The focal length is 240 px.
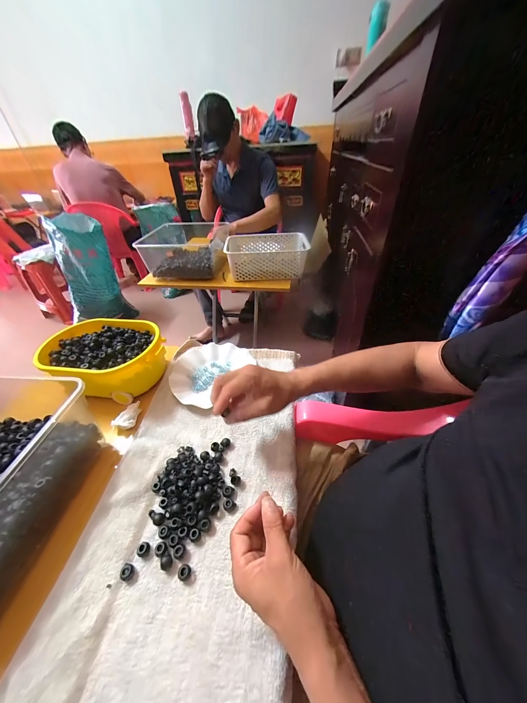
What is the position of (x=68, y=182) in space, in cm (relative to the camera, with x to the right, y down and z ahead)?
(-126.9, -110.0, 158.2)

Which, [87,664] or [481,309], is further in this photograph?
[481,309]

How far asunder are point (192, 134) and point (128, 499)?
6.948ft

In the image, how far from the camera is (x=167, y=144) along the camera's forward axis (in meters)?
2.171

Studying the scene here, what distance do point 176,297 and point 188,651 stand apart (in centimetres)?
199.8

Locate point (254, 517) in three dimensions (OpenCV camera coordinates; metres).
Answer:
(-0.011, 0.196, 0.288)

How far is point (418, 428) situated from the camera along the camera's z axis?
0.442m

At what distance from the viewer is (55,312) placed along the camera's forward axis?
5.615 feet

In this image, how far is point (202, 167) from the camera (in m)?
1.197

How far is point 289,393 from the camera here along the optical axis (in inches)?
13.89

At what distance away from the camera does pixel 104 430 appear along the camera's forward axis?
48.1 cm

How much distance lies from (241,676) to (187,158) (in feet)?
6.839

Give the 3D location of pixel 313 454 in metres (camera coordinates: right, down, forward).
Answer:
(0.095, 0.195, 0.460)

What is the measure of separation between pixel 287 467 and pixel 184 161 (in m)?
1.929

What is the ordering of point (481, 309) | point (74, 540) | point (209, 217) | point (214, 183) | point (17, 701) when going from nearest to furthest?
point (17, 701) < point (74, 540) < point (481, 309) < point (214, 183) < point (209, 217)

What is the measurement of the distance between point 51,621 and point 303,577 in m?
0.294

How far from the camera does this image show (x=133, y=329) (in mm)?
553

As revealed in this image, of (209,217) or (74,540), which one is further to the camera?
(209,217)

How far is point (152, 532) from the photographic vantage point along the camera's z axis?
334mm

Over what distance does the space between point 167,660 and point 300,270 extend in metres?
0.939

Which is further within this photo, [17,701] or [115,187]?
[115,187]

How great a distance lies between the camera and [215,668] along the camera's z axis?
0.799ft

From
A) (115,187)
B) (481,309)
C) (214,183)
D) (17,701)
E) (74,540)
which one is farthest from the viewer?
(115,187)
